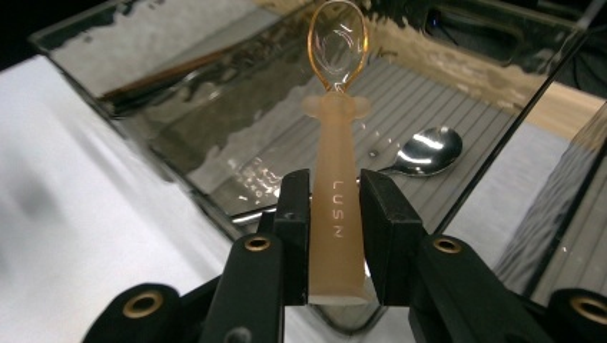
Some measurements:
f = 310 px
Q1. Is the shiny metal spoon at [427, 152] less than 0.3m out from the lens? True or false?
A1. True

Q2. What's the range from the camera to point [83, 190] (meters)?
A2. 0.258m

